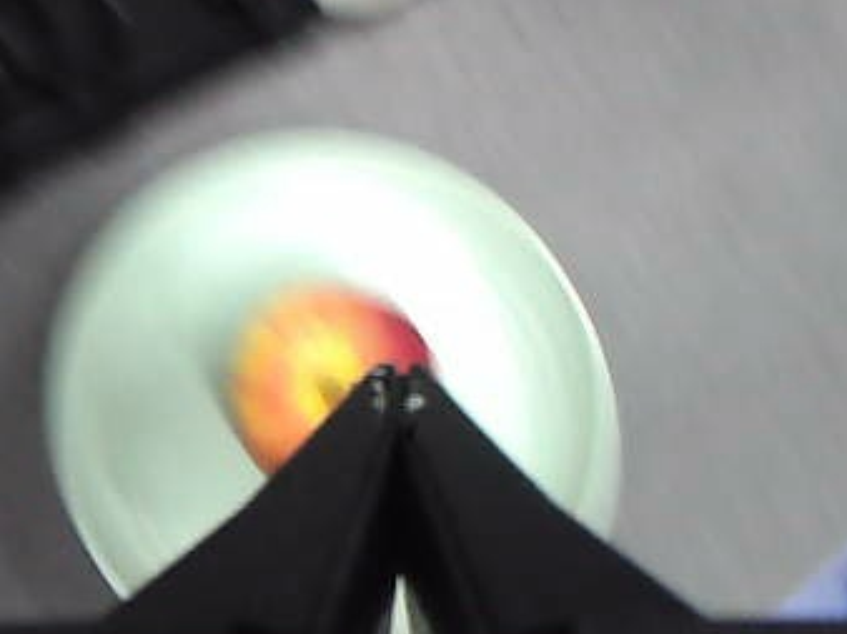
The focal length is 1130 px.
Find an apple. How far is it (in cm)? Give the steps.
Location: (311, 354)
Edges: (235, 412), (385, 304)
Size in pixels = √((385 − 235)² + (412 − 304)²) = 185 px
True size ≈ 6.4 cm
Distance from the camera = focal length × true size / size in pixels = 1130 × 6.4 / 185 = 39.1 cm
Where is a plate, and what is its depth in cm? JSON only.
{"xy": [507, 301], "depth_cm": 45.0}
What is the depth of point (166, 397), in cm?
42.7
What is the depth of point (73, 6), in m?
0.49
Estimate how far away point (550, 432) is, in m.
0.43
